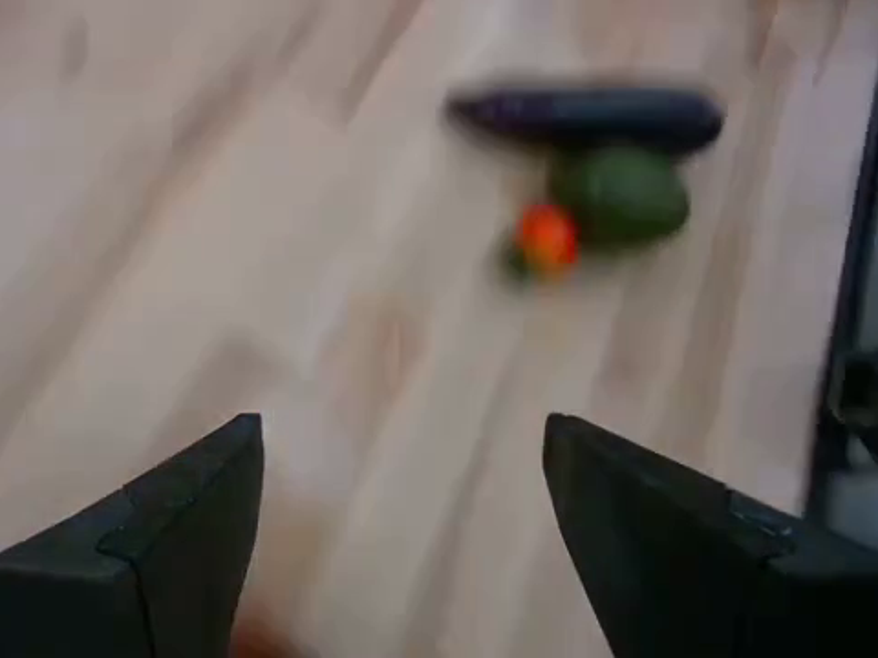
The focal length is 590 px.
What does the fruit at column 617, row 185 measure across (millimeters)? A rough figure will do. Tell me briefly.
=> Just about 58 millimetres.
